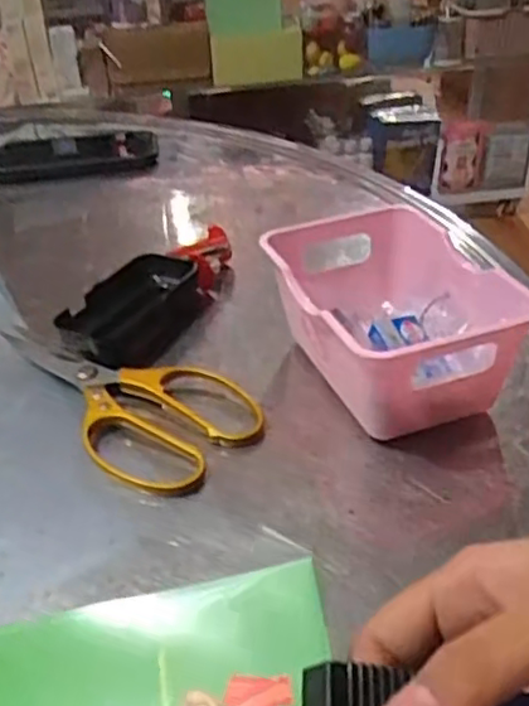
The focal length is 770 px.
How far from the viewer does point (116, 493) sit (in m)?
0.390

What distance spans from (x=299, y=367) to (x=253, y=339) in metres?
0.040

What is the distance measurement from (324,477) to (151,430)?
102mm

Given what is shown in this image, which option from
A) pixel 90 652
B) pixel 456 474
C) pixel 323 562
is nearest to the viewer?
pixel 90 652

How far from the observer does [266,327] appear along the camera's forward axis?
0.514 metres

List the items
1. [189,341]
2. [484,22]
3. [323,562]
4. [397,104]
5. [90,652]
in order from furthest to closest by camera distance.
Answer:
[397,104] → [484,22] → [189,341] → [323,562] → [90,652]

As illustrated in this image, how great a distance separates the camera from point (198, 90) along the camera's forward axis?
76.93 inches

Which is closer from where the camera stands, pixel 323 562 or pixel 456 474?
pixel 323 562

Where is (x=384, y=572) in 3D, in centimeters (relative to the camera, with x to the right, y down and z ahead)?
(5.5, 10.0, 34.9)

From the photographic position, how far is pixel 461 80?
2.708 m

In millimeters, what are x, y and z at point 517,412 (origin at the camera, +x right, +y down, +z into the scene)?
(140, 33, 429)

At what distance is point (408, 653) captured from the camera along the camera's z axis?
23.1cm

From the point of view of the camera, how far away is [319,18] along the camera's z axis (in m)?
1.888

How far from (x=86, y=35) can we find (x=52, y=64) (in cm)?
23.7

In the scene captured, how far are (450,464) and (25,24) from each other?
5.611ft

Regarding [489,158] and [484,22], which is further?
[489,158]

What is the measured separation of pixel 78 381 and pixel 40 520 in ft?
0.339

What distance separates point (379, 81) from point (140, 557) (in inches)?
77.84

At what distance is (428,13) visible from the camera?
1899 mm

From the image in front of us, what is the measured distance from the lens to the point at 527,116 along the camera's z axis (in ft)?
7.725

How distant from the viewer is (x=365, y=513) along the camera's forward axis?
1.229 ft

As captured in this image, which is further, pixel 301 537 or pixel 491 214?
pixel 491 214

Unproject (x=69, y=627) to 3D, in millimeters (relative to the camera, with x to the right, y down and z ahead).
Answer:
(-61, 86, 241)
